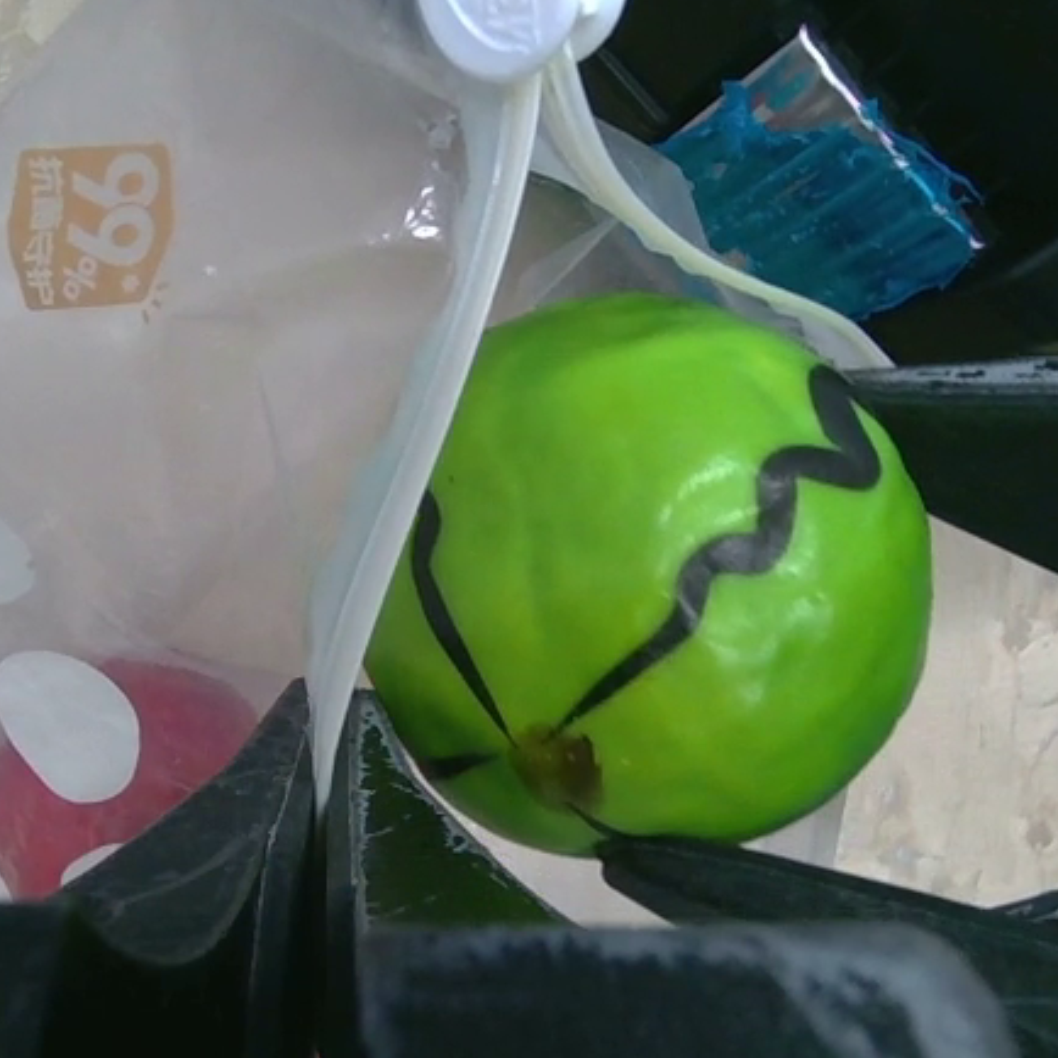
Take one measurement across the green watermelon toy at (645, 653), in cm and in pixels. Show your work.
True size ~ 6.9 cm
Edge pixels: (571, 851), (766, 333)
Size in the image = sqrt((766 - 571)**2 + (851 - 333)**2) = 553 px
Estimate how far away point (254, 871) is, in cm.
8.1
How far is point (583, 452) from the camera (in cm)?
12.2
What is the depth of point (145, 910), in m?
0.07
